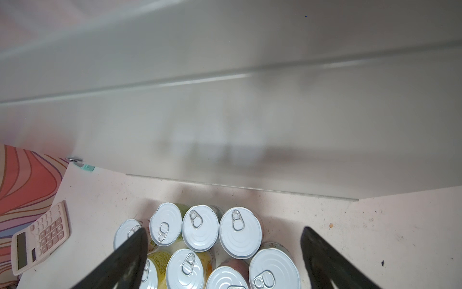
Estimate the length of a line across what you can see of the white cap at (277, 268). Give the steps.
True size ~ 7.0 cm
Edges: (249, 268), (296, 268)
Apparent size = 296 - 249 = 47 px
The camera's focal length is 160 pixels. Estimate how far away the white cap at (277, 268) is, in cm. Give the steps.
Distance from the camera = focal length * true size / apparent size = 160 * 7.0 / 47 = 23.8 cm
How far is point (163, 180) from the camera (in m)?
0.42
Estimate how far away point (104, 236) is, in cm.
42.9
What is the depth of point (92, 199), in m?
0.48
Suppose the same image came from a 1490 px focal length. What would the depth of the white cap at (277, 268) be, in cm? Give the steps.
Distance from the camera = focal length * true size / apparent size = 1490 * 7.0 / 47 = 221.9 cm
